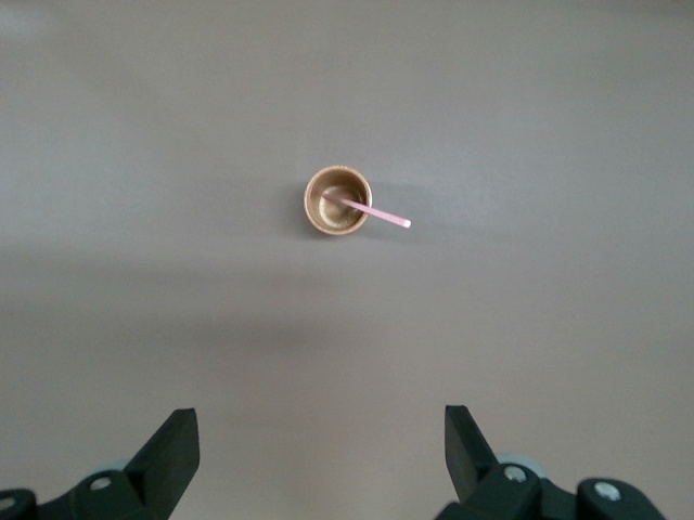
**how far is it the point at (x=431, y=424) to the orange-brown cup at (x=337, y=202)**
~37.0 cm.

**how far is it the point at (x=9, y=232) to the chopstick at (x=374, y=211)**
~56.4 cm.

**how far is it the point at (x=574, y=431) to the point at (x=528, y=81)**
~53.4 cm.

